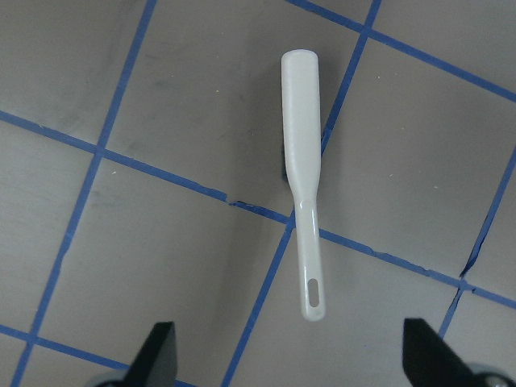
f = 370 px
### how far left or right do the fingers have to go to be in line with the white brush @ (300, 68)
0.028 metres to the right

### Is the white brush beyond where the jaws end up after a 0.47 metres advance along their pointing direction? True or false?
false

### Looking at the wrist feed, should the fingers be moved up or down to point at the white brush?
up

